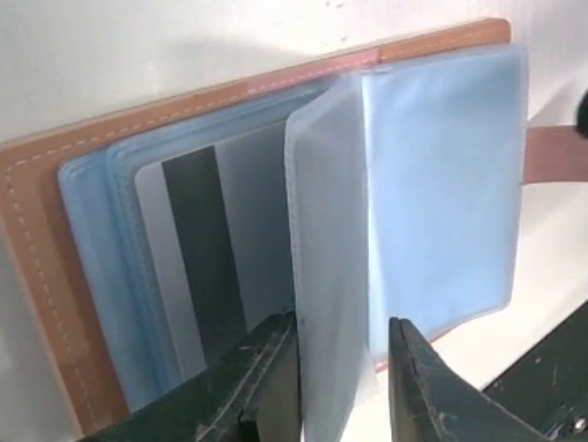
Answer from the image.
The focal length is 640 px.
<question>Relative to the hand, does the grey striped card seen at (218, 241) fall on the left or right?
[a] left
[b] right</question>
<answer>[a] left</answer>
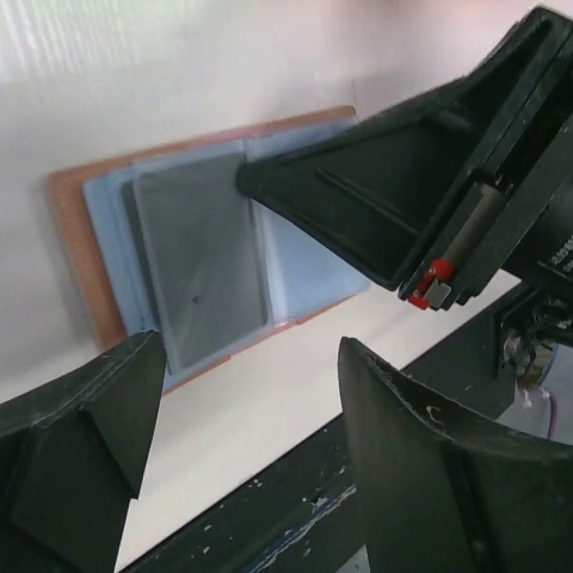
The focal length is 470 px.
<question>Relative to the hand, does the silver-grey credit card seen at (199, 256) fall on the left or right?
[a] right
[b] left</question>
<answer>[b] left</answer>
